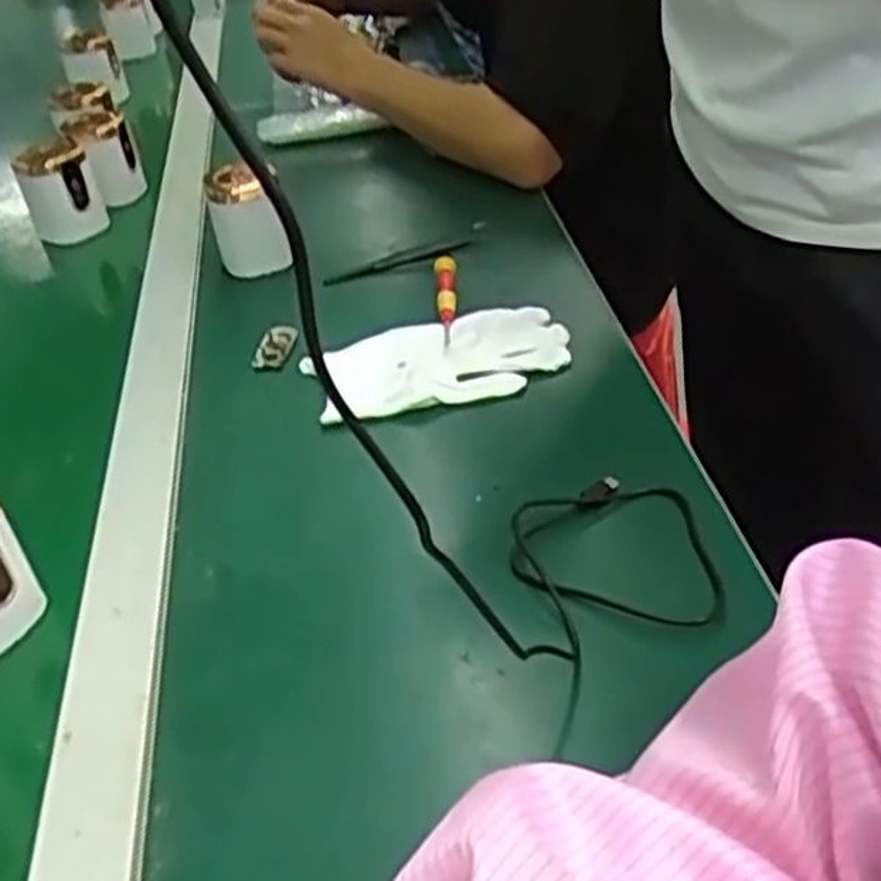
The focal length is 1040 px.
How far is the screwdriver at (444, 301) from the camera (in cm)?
72.4
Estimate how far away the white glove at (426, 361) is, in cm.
68.5
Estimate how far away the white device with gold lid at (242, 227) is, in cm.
78.9
